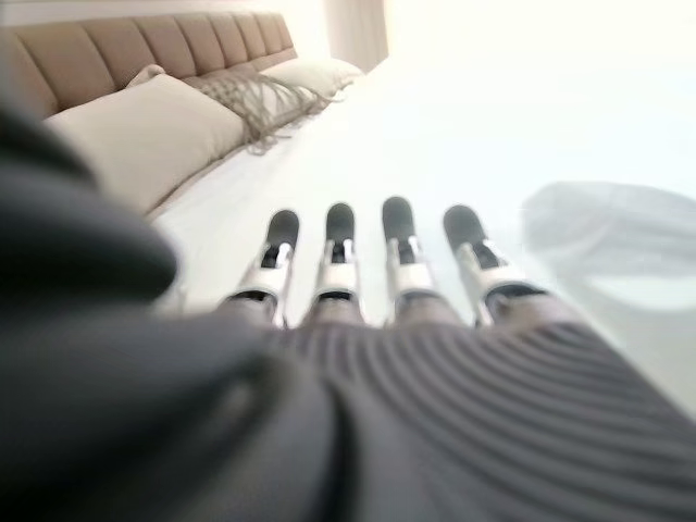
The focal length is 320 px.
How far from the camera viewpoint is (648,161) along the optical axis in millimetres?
321

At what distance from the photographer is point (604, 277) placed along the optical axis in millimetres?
235

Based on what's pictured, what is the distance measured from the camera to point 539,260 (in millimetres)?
260

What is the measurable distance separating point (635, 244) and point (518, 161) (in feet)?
0.564

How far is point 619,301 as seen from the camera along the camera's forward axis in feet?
0.726

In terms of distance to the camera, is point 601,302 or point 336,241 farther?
point 601,302

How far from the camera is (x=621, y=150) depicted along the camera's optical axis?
0.346 metres

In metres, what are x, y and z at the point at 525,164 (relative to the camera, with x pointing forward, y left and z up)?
(0.374, -0.231, 0.104)

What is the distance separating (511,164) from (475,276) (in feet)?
1.148

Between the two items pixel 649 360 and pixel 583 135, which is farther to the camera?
pixel 583 135

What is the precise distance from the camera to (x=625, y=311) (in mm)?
216

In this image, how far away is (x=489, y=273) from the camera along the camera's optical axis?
0.322 ft

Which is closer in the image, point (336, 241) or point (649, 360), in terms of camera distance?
point (336, 241)

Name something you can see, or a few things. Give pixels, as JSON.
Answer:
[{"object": "padded headboard", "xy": [132, 45]}]

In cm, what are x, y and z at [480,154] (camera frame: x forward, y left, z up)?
(42.6, -20.5, 13.2)

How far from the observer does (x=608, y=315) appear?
21.7cm

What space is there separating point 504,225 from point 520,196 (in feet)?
0.169
